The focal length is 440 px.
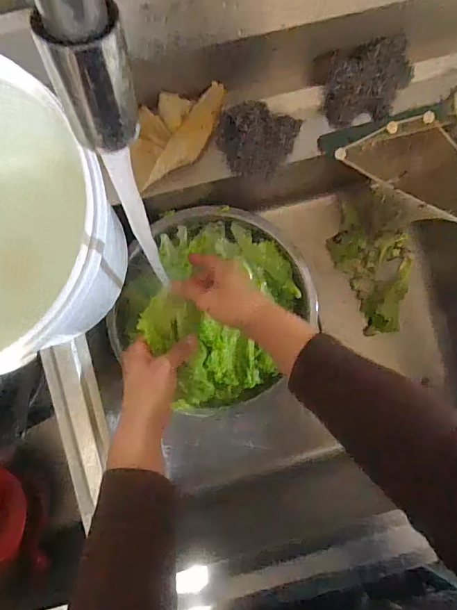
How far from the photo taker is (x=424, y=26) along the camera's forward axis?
1.570 ft

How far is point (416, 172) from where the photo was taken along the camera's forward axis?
548 millimetres

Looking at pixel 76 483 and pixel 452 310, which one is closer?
pixel 76 483

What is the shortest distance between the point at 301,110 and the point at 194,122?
0.129 meters

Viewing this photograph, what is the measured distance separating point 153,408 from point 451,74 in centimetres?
49.9

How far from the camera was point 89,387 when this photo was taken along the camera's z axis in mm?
479

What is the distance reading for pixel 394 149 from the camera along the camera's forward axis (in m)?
0.540

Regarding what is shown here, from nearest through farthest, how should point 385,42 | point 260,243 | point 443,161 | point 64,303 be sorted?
point 64,303
point 385,42
point 443,161
point 260,243

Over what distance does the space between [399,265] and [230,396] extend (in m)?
0.353

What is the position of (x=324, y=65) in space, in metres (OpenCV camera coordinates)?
(0.106, -0.264, 0.481)

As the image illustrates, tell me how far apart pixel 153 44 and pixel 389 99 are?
0.886ft

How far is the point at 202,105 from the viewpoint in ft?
1.522

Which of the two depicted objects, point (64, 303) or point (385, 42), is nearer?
point (64, 303)

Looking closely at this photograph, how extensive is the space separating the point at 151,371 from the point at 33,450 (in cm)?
29.5

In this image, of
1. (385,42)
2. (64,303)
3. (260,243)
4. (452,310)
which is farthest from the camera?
(452,310)

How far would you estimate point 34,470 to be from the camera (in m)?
0.618

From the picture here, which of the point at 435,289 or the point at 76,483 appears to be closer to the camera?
the point at 76,483

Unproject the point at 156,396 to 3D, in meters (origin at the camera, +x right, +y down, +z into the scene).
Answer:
(-0.073, 0.092, 0.441)

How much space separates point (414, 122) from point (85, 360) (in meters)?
0.451

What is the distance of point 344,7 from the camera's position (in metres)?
0.392

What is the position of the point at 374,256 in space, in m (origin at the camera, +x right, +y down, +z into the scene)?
(0.238, -0.080, 0.714)

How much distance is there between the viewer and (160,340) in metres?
0.488

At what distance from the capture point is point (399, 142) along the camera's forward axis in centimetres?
52.9
